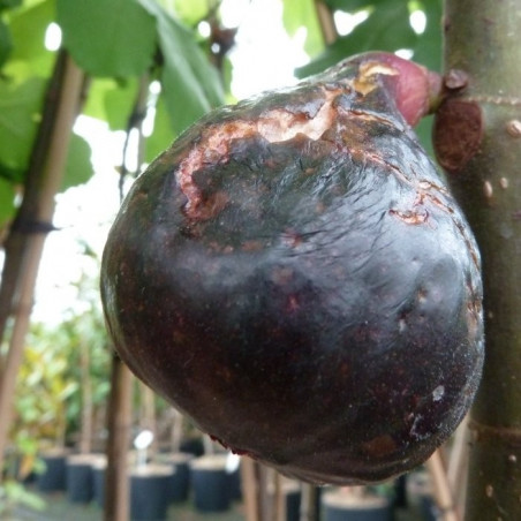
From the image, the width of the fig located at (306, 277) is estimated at 5.0 cm.
